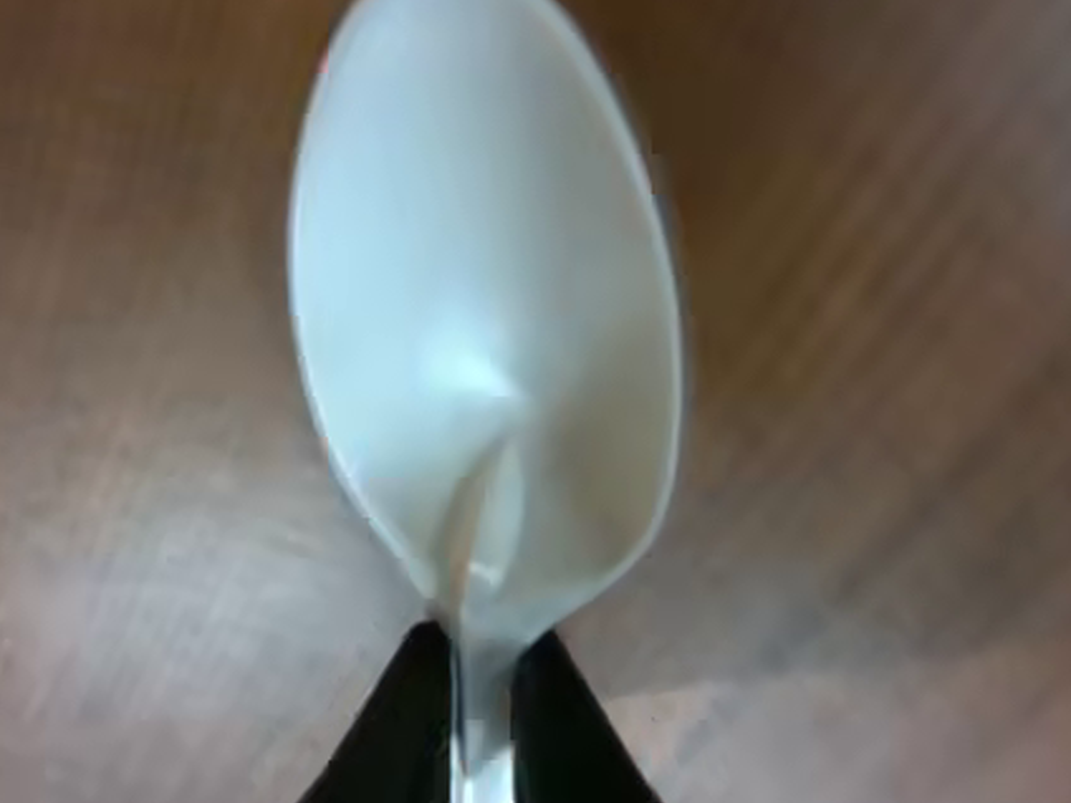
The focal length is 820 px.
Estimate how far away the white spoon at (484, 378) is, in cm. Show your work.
True size ≈ 4.0 cm
Edges: (317, 417), (679, 334)
Apparent size = √((679 - 317)² + (417 - 334)²) = 371 px
Depth = focal length · true size / apparent size = 820 · 4.0 / 371 = 8.8 cm
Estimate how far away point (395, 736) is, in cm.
6.6
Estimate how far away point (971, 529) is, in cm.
8.7
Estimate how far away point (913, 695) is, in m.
0.095
